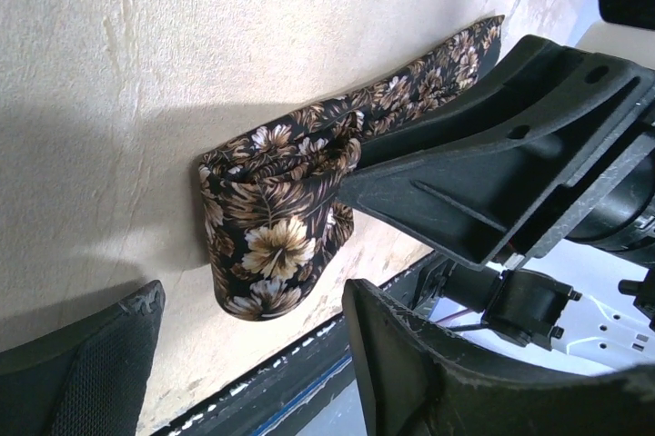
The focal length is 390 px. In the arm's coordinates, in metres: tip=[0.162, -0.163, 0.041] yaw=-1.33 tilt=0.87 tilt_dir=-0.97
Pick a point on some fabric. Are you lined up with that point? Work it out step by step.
Fabric: at (279, 226)
Spot straight below the gripper: (261, 287)
Error right in the picture ≈ 0.002 m
Error up in the picture ≈ 0.029 m
Picture right, in the arm's axes = (cos(yaw), sin(yaw)) = (cos(-1.33), sin(-1.33)) = (0.238, -0.971)
Picture up, in the arm's axes = (-sin(yaw), cos(yaw)) = (0.971, 0.238)
Move = error right * picture right + error up * picture up = 0.002 * (0.238, -0.971) + 0.029 * (0.971, 0.238) = (0.029, 0.005) m
Target = tip + move = (0.162, -0.163) + (0.029, 0.005) = (0.191, -0.158) m
Distance to move = sqrt(0.029^2 + 0.005^2) = 0.029 m
Lined up (within 0.02 m)? 0.029 >= 0.02, so no
